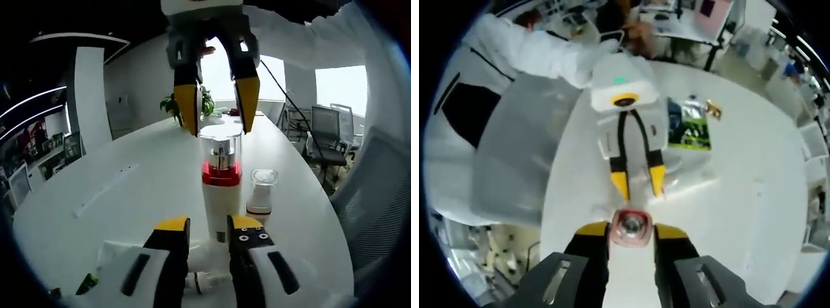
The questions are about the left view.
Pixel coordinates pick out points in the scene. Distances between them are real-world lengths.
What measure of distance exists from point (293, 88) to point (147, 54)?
9.949 ft

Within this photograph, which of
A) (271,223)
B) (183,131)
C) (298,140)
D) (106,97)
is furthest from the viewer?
(106,97)

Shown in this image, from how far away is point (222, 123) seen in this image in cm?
96.1

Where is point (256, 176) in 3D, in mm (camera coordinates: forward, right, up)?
(127, 47, -22)

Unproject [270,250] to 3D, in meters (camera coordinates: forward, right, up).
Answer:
(0.053, 0.033, -0.051)

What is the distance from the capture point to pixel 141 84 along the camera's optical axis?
7.983 feet

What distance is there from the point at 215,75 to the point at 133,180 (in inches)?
92.65

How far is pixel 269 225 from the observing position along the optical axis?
190 millimetres

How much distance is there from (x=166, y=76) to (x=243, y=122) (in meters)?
2.780

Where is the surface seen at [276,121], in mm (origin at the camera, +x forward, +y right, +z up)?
(927, 532, 250)

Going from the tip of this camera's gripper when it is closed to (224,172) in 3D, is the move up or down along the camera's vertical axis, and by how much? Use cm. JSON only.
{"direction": "up", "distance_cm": 3.4}

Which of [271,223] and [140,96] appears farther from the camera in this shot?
[140,96]

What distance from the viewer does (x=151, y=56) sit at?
2163 millimetres

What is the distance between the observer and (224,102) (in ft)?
7.433

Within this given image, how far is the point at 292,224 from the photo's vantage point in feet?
0.583

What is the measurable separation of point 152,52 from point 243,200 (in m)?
3.221

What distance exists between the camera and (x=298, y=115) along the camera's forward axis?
1.700m

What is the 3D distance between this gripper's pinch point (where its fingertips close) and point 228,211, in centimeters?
2.8

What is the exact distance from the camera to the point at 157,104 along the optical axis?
8.324 ft

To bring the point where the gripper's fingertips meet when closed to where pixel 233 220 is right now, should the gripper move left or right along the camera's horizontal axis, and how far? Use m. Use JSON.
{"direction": "right", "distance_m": 0.023}

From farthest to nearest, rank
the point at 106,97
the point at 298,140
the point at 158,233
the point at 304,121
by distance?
1. the point at 106,97
2. the point at 298,140
3. the point at 304,121
4. the point at 158,233

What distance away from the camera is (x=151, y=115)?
2.662 meters

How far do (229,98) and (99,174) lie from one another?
89.75 inches

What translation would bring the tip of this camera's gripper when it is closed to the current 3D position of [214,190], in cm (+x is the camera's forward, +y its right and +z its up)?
(0.1, 0.8, 1.6)

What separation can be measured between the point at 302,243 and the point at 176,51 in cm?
30.3

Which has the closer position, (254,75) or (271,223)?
(254,75)

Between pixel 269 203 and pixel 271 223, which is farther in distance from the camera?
pixel 271 223
